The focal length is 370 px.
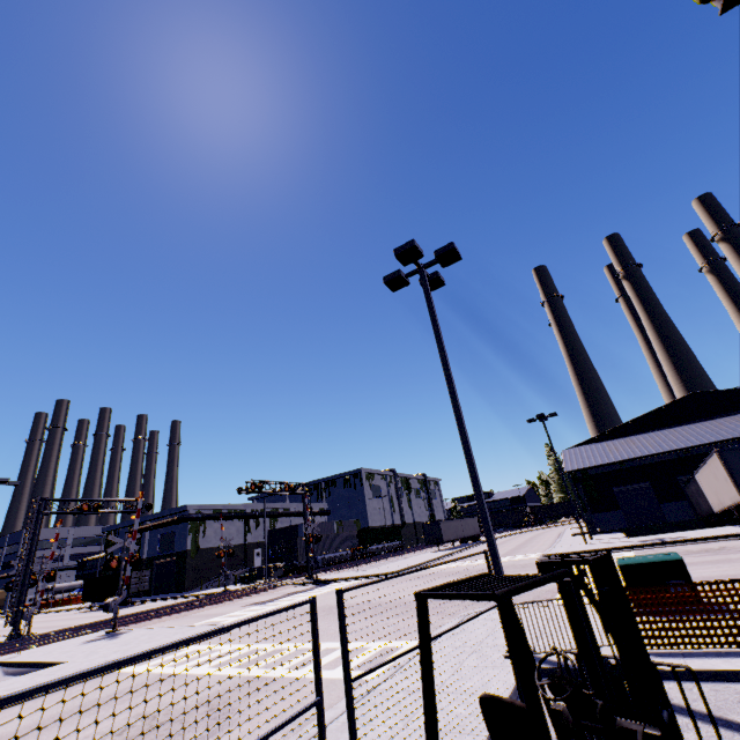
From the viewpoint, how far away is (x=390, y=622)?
43.9ft

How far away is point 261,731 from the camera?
258 inches

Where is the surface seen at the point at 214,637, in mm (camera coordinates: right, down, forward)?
(-6636, 11422, 15789)

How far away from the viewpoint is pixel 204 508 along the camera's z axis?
172ft

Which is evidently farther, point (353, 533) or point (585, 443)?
point (353, 533)

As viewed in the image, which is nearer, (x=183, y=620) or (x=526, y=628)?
(x=526, y=628)

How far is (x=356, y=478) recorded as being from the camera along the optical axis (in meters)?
73.7

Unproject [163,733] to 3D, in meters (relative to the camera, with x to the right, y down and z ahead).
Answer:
(-3.96, 6.98, 7.11)

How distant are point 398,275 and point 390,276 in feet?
0.93

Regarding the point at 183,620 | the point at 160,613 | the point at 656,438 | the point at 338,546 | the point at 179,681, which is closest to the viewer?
the point at 179,681

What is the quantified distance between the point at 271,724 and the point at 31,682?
35.0 ft

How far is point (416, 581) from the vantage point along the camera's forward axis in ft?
78.3

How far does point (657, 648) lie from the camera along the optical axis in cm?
661

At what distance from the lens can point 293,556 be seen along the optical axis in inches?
1676

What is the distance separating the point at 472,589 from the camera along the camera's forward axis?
2881mm

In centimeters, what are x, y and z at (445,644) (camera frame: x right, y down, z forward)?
(181, 658, 886)

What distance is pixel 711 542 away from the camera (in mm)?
20109

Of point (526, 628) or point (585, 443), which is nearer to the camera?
point (526, 628)

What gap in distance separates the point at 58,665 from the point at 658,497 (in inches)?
1647

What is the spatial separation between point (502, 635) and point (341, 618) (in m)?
7.78

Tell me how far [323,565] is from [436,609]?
43557 mm

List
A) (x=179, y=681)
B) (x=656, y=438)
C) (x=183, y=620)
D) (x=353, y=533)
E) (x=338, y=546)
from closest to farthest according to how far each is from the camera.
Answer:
(x=179, y=681), (x=183, y=620), (x=656, y=438), (x=338, y=546), (x=353, y=533)

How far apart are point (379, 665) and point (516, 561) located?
27.0m
